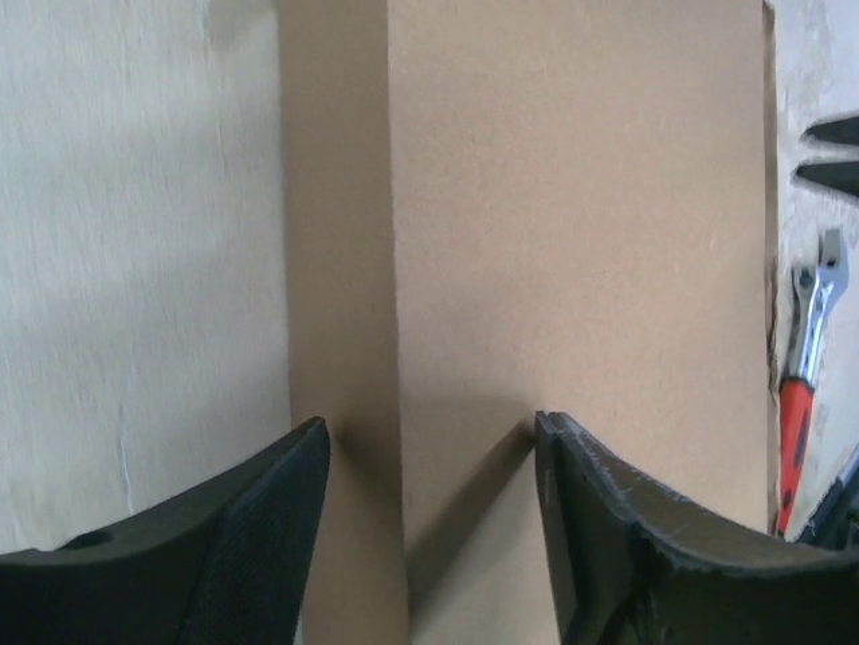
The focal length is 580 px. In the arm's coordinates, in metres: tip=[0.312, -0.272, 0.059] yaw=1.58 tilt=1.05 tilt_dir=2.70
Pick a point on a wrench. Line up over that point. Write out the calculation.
Wrench: pixel (819, 278)
Spot straight below the gripper: (439, 422)
Error right in the picture ≈ 0.345 m
Error up in the picture ≈ 0.073 m
Picture right, in the arm's axes = (cos(yaw), sin(yaw)) = (cos(1.58), sin(1.58)) = (-0.009, 1.000)
Picture up, in the arm's axes = (-sin(yaw), cos(yaw)) = (-1.000, -0.009)
Move = error right × picture right + error up × picture up = 0.345 × (-0.009, 1.000) + 0.073 × (-1.000, -0.009) = (-0.076, 0.344) m
New position = tip + move = (0.312, -0.272) + (-0.076, 0.344) = (0.236, 0.072) m
Distance to move = √((-0.076)² + 0.344²) = 0.352 m
Lined up before moving (within 0.02 m)? 0.352 ≥ 0.02, so no
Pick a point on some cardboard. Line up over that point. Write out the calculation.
Cardboard: pixel (526, 140)
Spot straight below the gripper: (439, 422)
Error right in the picture ≈ 0.014 m
Error up in the picture ≈ 0.072 m
Picture right, in the arm's axes = (cos(yaw), sin(yaw)) = (cos(1.58), sin(1.58)) = (-0.009, 1.000)
Picture up, in the arm's axes = (-sin(yaw), cos(yaw)) = (-1.000, -0.009)
Move = error right × picture right + error up × picture up = 0.014 × (-0.009, 1.000) + 0.072 × (-1.000, -0.009) = (-0.072, 0.013) m
New position = tip + move = (0.312, -0.272) + (-0.072, 0.013) = (0.240, -0.259) m
Distance to move = √((-0.072)² + 0.013²) = 0.073 m
Lined up before moving (within 0.02 m)? 0.073 ≥ 0.02, so no
